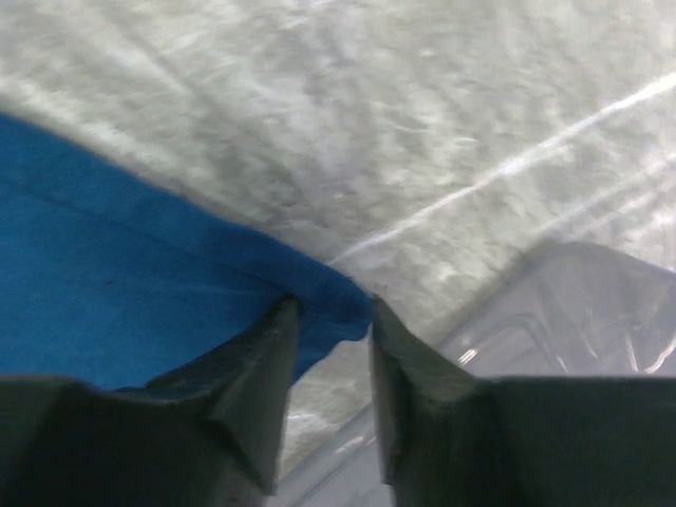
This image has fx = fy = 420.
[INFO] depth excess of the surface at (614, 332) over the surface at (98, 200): 18.4 centimeters.
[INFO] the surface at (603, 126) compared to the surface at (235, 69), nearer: The surface at (235, 69).
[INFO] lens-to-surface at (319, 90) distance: 11.4 centimeters.
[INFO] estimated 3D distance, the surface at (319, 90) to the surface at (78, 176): 6.5 centimeters.
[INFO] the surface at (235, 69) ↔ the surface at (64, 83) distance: 3.7 centimeters.
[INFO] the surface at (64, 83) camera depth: 9.0 centimeters.
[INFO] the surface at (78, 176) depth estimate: 9.9 centimeters.
